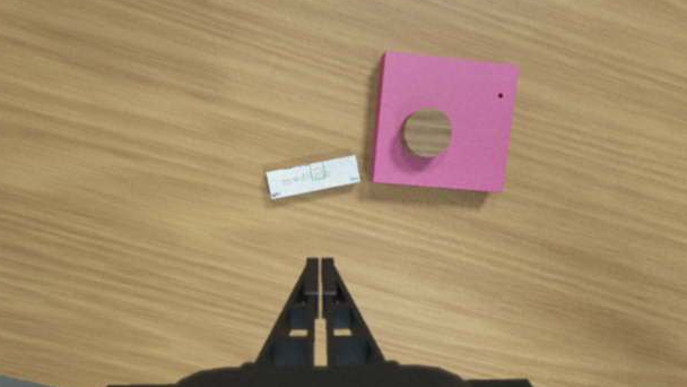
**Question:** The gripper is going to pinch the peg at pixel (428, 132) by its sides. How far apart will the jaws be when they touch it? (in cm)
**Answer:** 3.7

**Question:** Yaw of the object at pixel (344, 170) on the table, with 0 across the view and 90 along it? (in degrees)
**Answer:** 11

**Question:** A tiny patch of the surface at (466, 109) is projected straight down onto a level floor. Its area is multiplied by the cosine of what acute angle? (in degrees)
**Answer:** 0

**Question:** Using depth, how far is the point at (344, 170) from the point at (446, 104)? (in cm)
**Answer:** 9.6

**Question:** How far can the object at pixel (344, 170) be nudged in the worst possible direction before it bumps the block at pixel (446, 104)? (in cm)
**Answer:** 0.9

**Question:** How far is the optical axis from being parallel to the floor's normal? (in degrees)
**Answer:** 7

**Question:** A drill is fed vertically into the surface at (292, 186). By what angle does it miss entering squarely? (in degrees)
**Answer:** 0

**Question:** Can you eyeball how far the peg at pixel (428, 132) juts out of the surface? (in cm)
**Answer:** 1.6

